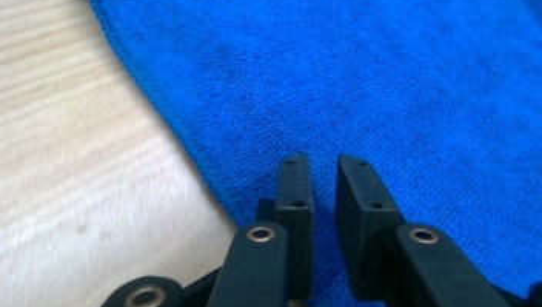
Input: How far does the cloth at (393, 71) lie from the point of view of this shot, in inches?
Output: Maybe 6.8 inches.
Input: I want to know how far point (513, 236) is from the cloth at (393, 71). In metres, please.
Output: That's roughly 0.094 metres.
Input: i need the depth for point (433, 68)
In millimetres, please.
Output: Roughly 177 millimetres.
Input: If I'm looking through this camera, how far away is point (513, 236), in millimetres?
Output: Depth: 129 millimetres.
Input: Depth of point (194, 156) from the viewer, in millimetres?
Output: It's about 119 millimetres away.
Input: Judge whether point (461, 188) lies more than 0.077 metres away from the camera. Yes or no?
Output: yes
